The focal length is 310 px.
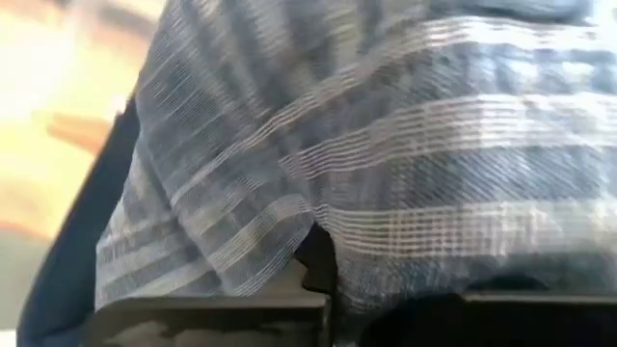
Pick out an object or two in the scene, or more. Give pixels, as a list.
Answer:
- blue-striped cloth (371, 229)

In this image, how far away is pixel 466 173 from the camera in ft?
0.193

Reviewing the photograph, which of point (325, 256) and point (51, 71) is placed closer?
point (325, 256)

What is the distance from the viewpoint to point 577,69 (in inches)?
2.62

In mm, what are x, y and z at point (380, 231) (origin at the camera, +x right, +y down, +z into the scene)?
(13, 12, 64)

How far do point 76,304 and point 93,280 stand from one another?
15 mm

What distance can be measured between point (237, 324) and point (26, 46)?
453 mm

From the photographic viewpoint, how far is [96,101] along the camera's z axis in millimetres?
328

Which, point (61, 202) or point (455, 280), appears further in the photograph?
point (61, 202)

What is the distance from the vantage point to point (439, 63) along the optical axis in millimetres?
61

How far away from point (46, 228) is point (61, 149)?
79mm

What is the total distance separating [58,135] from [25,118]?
38 mm

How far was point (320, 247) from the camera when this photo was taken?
0.252 ft

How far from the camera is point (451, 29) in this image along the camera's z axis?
63 mm

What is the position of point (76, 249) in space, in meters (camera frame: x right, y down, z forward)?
(-0.143, 0.046, 0.186)

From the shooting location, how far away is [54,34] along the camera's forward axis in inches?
13.40

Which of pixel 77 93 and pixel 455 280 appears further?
pixel 77 93

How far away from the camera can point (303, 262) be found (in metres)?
0.071
